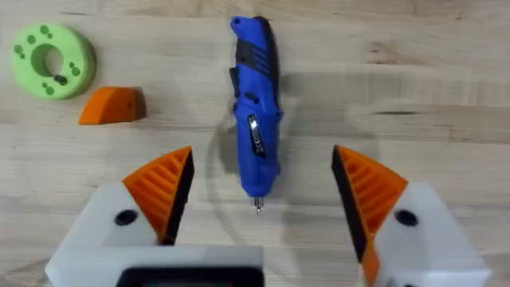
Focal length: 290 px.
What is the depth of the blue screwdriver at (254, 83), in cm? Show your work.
Real size ≈ 20.1 cm
Opposite edges: (250, 18), (263, 199)
Size in pixels = √((263 - 250)² + (199 - 18)²) = 181 px
Depth = focal length · real size / size in pixels = 290 · 20.1 / 181 = 32.2 cm
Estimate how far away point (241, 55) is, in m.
0.320
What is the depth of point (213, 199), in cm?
37.1
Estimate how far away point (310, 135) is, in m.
0.360
